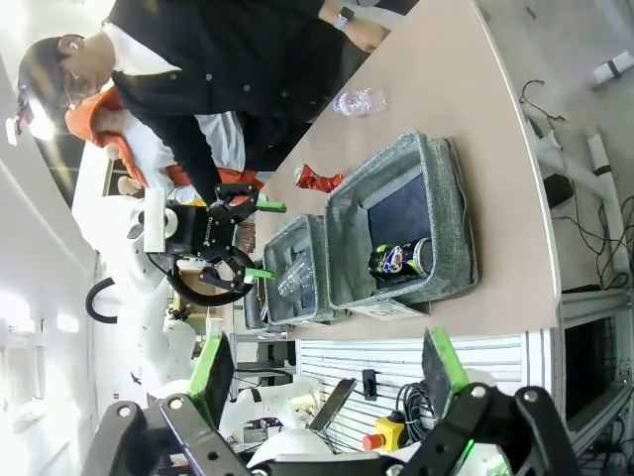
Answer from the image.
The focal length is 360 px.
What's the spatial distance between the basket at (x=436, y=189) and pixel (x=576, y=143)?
roughly 930 millimetres

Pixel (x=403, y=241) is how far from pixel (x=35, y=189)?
roughly 3496 millimetres

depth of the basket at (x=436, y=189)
roughly 439 millimetres

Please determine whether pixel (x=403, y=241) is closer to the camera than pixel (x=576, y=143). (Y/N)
Y

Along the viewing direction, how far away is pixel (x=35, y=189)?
roughly 2611 millimetres

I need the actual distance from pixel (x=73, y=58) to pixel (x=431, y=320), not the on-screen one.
roughly 916 millimetres

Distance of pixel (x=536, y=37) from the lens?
roughly 1054 millimetres

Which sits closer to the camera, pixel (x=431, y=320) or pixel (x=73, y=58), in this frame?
pixel (x=431, y=320)

